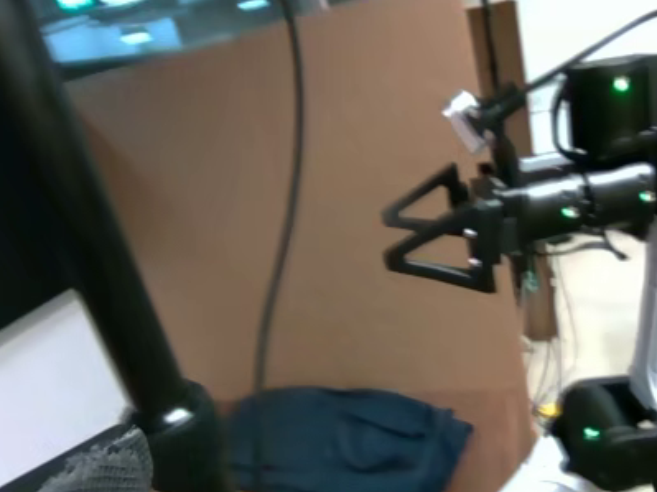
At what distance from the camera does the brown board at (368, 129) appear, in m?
approximately 0.926 metres

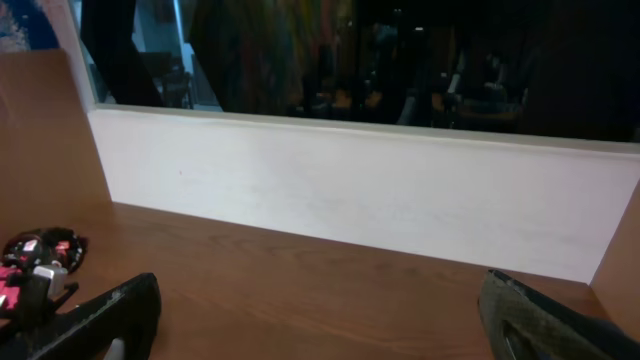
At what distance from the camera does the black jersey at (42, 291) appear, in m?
approximately 0.509 metres

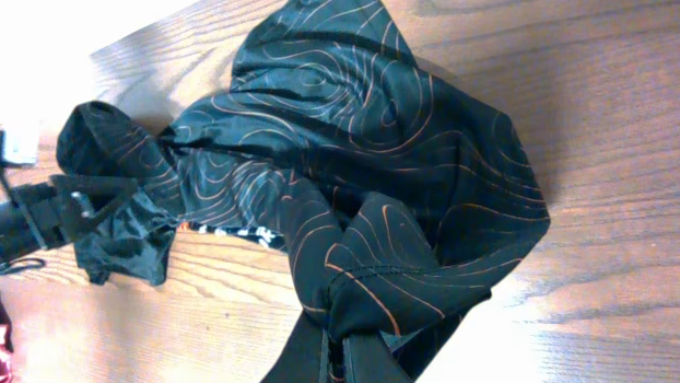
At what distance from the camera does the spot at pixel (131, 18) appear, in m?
approximately 0.444 metres

